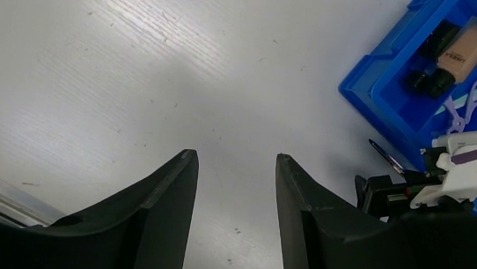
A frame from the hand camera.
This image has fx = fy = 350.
[request] Should the jaws be shifted right to match up with the foundation bottle at <467, 51>?
Options: Yes | No
[reply] Yes
[request] What is the projected distance from the fingertips to the foundation bottle at <467, 51> along the approach direction?
Options: 68 mm | 39 mm | 120 mm | 211 mm
[reply] 211 mm
